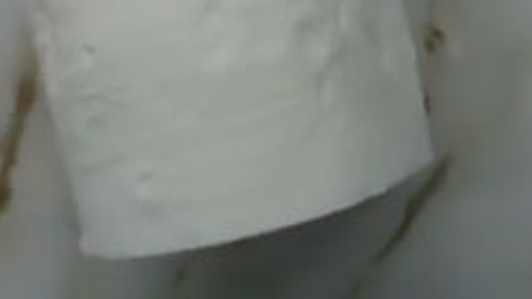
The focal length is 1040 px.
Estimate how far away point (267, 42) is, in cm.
28.4
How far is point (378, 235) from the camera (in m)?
0.385
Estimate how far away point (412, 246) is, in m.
0.385
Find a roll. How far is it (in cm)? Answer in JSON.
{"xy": [232, 68], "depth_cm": 28.2}
